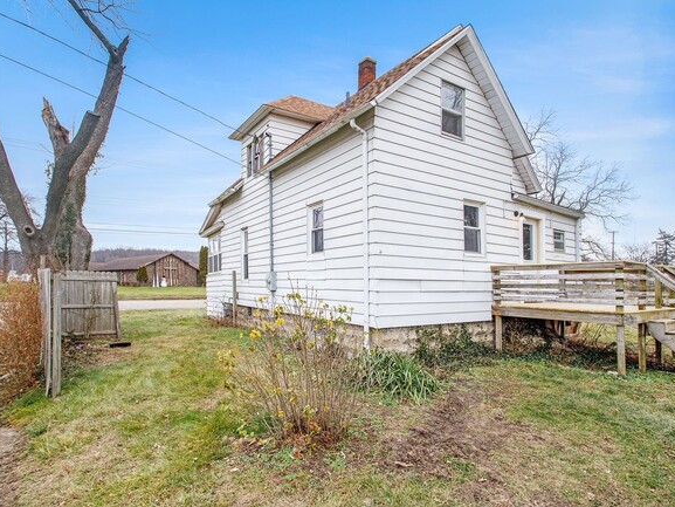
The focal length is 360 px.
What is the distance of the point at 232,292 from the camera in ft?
41.7

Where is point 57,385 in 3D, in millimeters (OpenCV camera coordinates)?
(-4000, 1890, 5218)

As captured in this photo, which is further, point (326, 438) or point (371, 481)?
point (326, 438)

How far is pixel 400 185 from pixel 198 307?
17878 mm

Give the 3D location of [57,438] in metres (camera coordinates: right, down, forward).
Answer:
(-2.96, 1.96, 3.86)

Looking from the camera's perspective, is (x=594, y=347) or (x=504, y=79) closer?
(x=594, y=347)

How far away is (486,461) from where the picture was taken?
338 cm

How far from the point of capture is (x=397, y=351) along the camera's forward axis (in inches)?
260

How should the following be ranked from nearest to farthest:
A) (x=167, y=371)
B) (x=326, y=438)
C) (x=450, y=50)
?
(x=326, y=438)
(x=167, y=371)
(x=450, y=50)

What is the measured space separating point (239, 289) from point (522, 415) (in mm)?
9509

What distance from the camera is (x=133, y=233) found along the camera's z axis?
2278 inches

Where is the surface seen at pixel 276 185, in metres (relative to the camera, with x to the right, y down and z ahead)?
(-1.65, -1.85, 9.88)

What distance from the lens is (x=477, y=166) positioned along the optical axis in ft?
26.9

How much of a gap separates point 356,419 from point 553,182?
2651cm

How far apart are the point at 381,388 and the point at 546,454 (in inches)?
92.4

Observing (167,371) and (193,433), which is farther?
(167,371)

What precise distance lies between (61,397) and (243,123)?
8890 mm

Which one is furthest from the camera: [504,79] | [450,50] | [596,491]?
[504,79]

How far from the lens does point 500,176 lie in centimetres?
865

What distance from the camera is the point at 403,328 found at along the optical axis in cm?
674

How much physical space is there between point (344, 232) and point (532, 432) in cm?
449

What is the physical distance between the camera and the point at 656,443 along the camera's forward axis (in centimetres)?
377

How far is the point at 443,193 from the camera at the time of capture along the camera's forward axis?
7.51m
